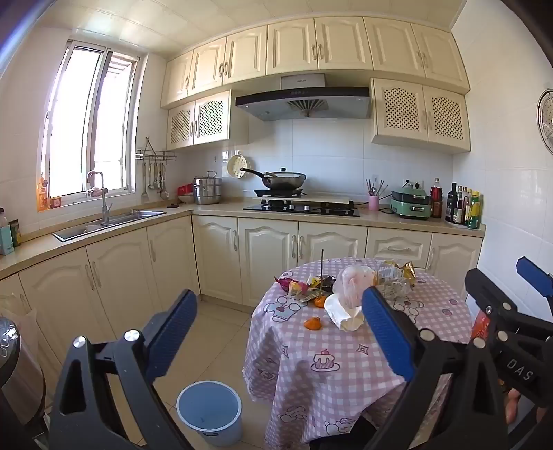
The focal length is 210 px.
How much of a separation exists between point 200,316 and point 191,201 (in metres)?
1.07

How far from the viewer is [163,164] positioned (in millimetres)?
1816

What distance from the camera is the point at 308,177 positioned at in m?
1.76

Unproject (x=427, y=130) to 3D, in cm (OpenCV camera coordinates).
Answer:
(102.9, -69.7, 108.6)

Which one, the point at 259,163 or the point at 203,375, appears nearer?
the point at 203,375

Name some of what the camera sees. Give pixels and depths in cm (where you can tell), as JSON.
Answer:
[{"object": "steel appliance", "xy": [17, 374]}, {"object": "sink", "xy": [104, 222]}, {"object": "pinkish plastic bag", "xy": [354, 282], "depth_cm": 44.4}, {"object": "pink checked cloth", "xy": [345, 374], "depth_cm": 28.3}, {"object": "crumpled white tissue", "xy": [341, 313], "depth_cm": 38.7}, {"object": "wok", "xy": [283, 180], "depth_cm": 147.9}]

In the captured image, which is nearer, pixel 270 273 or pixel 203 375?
pixel 203 375

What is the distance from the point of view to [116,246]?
3.000 feet

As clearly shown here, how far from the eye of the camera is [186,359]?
1046mm

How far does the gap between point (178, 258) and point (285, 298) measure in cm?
116.1

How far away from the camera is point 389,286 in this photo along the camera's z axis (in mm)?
503

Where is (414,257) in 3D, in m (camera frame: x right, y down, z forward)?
(0.812, 0.157, 1.081)

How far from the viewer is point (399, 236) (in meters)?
1.09

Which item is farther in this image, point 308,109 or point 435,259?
point 308,109

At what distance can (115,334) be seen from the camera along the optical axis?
34.05 inches

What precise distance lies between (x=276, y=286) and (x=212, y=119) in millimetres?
1608

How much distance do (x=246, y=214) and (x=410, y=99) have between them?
1430 millimetres

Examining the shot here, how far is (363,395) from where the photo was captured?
0.24 metres
